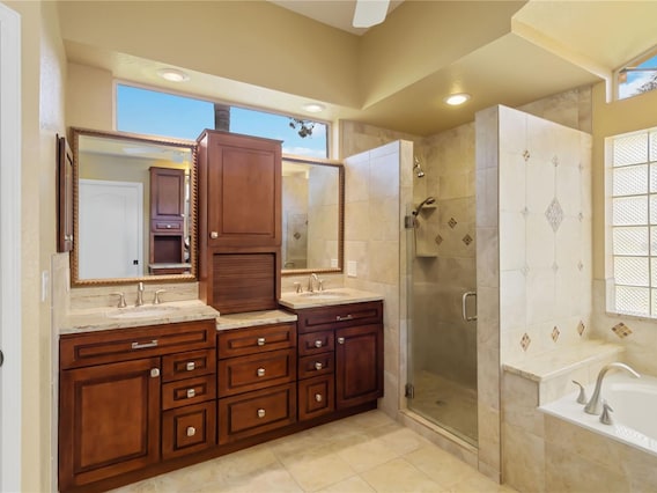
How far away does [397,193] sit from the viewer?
2682 mm

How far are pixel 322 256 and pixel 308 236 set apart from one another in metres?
0.23

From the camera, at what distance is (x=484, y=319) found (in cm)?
213

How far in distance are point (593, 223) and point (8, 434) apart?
3.49m

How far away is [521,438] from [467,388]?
1255 millimetres

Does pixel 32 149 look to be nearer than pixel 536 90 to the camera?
Yes

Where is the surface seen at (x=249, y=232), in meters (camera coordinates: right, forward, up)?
(-0.57, 2.49, 0.10)

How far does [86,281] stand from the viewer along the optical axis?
2.16 metres

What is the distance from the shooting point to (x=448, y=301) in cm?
342

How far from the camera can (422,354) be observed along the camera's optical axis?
324 cm

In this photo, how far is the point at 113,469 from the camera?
180 cm

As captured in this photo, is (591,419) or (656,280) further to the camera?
(656,280)

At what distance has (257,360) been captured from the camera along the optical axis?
2.24 metres

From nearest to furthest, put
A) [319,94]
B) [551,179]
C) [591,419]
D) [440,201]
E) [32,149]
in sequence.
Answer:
[32,149] < [591,419] < [551,179] < [319,94] < [440,201]

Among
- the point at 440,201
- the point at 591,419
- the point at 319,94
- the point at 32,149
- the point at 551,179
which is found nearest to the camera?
the point at 32,149

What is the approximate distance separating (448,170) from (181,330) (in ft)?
9.36

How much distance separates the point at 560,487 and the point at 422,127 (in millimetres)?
2915

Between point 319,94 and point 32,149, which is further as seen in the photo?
point 319,94

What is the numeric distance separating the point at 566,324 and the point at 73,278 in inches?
127

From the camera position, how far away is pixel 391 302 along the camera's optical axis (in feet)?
8.99

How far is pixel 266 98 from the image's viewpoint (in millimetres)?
2759

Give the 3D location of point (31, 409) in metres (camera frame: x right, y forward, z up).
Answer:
(-1.16, 1.31, -0.64)

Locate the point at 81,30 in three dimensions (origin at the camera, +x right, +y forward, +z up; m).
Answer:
(-1.41, 1.93, 1.23)
